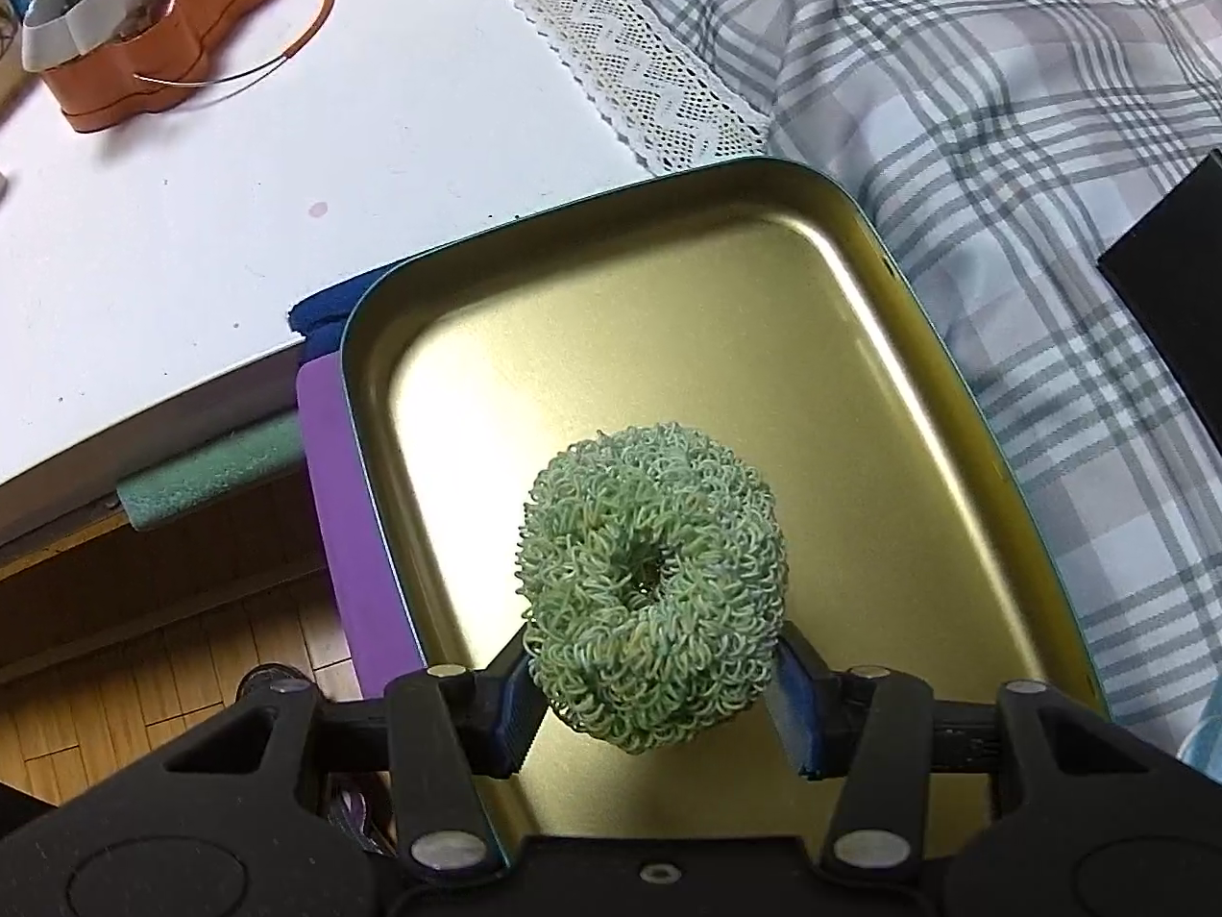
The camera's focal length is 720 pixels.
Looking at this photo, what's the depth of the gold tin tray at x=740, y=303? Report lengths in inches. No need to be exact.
In camera coordinates, the gold tin tray at x=740, y=303 has a depth of 11 in.
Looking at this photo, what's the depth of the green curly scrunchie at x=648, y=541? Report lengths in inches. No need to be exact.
In camera coordinates, the green curly scrunchie at x=648, y=541 has a depth of 5 in.
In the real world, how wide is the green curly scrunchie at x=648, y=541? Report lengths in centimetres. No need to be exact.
To grasp the green curly scrunchie at x=648, y=541, the gripper must open about 4 cm.
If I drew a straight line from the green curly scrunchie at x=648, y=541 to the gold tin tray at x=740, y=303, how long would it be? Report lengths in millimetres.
Between the green curly scrunchie at x=648, y=541 and the gold tin tray at x=740, y=303, the distance is 173 mm.
